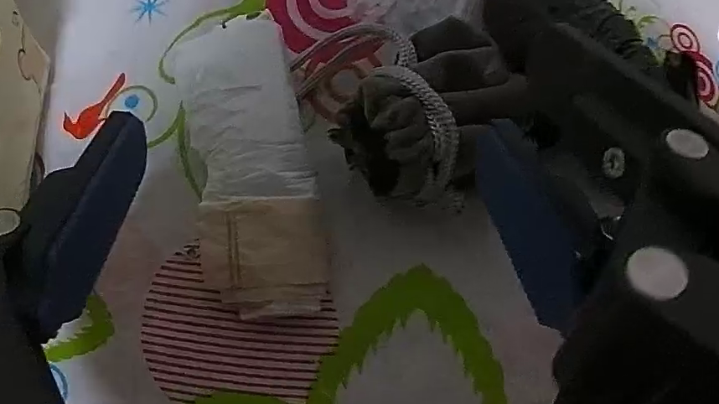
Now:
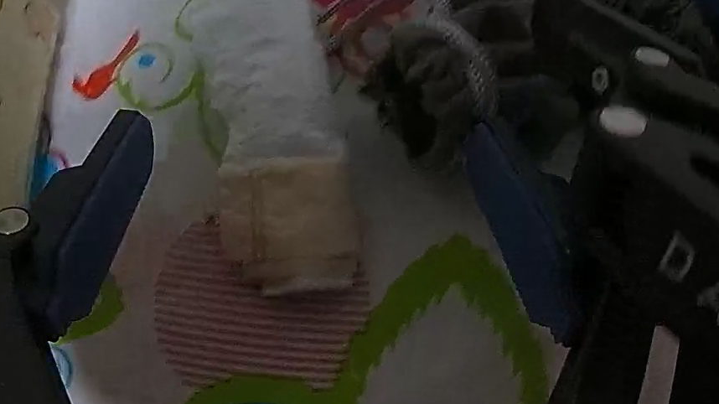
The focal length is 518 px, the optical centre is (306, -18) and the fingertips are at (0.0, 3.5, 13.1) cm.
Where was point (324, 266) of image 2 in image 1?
[296, 293]
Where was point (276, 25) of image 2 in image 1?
[251, 73]
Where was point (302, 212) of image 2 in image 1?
[275, 245]
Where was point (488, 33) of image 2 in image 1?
[450, 82]
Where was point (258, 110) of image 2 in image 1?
[235, 151]
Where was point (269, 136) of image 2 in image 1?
[245, 175]
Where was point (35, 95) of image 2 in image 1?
[29, 134]
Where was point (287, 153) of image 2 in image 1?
[261, 191]
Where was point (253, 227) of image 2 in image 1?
[230, 257]
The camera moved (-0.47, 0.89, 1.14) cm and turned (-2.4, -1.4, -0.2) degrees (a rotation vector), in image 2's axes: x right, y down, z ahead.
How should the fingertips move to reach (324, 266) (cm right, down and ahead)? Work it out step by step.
Same point in image 1: (296, 293)
Lens distortion: too large to triangulate
Depth by eye: about 11.3 cm
Right of the camera: about 0.4 cm
Down from the camera: about 6.9 cm
Offset = (right, down, depth) - fingertips = (0.4, 6.9, 11.3) - (0.0, 3.5, 13.1) = (0.4, 3.4, -1.8) cm
Between the fingers? no
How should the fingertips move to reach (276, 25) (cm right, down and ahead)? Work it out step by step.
Same point in image 1: (251, 73)
Lens distortion: small
Corrected for the turn = (251, 73) rotated by (2.4, 1.4, 0.2) degrees = (264, 50)
Parallax in y = 50 - 25 = 25 px
Pixels from centre = 50 - (-18) = 68 px
Depth = (focal length * move down - pixels from centre * move ahead) / parallax = (518 * 0.89 - 68 * 1.14) / 25 = (461.02 - 77.52) / 25 = 383.5 / 25 = 15.3 cm
Right of the camera = (x - centre x) * depth / focal length = (276 - 306) * 15.3 / 518 = -0.9 cm
Down from the camera = (y - centre y) * depth / focal length = (25 - (-18)) * 15.3 / 518 = 1.3 cm
Offset = (right, down, depth) - fingertips = (-0.9, 1.3, 15.3) - (0.0, 3.5, 13.1) = (-0.9, -2.2, 2.2) cm
Between the fingers? no
